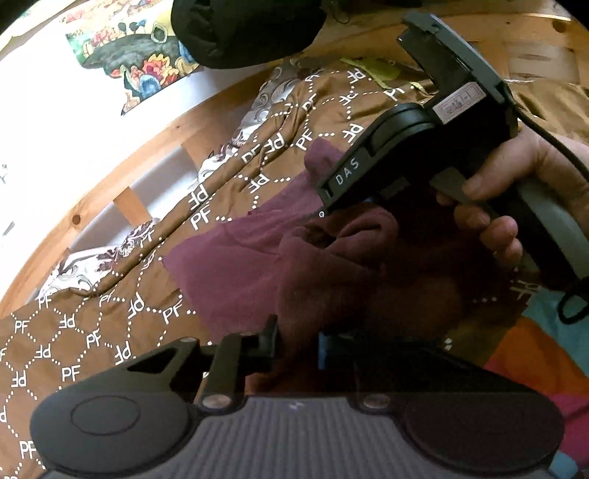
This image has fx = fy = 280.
[request] Is the spot at pixel (x=468, y=275) more than 0.074 m from where the picture was taken? Answer yes or no.
[reply] Yes.
[request] Please report the distance between the lens and the spot at pixel (x=87, y=253). Measure in m.
[reply] About 0.432 m.
[request] how far between the spot at pixel (x=499, y=282) and the spot at pixel (x=151, y=251)
Measure in m.
[reply] About 0.427 m.
